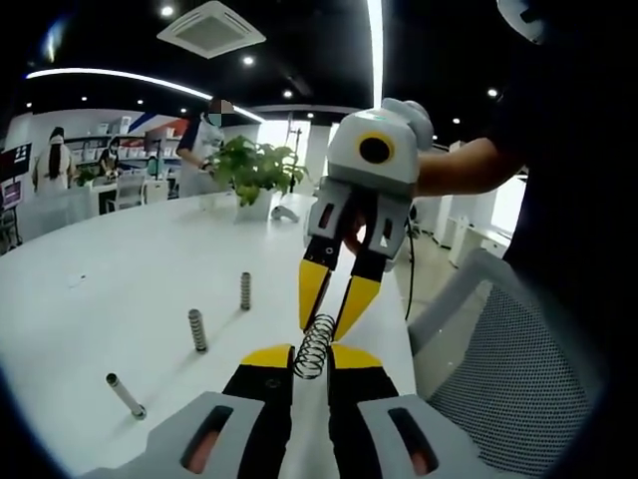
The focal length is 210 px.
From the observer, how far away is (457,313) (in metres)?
0.242

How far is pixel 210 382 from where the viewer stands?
0.161 m

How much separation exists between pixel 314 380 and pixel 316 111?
212.28 inches

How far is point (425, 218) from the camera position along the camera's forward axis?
465.1 cm

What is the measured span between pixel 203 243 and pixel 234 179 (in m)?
0.331

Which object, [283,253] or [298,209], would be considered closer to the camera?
[283,253]

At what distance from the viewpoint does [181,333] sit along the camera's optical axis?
0.690 ft

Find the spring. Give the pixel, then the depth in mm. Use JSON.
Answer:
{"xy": [314, 347], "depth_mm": 117}

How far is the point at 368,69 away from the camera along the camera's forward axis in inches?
98.94

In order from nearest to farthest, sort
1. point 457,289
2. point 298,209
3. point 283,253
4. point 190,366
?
point 190,366 → point 457,289 → point 283,253 → point 298,209

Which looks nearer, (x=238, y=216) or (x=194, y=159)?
(x=238, y=216)

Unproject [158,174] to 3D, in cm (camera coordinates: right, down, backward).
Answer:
(-279.6, -129.6, -279.4)

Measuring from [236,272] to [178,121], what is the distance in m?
5.360

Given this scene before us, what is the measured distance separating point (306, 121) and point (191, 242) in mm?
5199

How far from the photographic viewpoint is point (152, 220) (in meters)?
0.623

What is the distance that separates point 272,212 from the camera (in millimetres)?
866

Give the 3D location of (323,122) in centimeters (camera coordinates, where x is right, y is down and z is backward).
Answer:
(18.7, -312.3, -460.7)

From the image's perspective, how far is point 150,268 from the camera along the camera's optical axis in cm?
32.5

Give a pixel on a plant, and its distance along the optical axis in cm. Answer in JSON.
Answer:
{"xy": [254, 170], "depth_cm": 71.9}
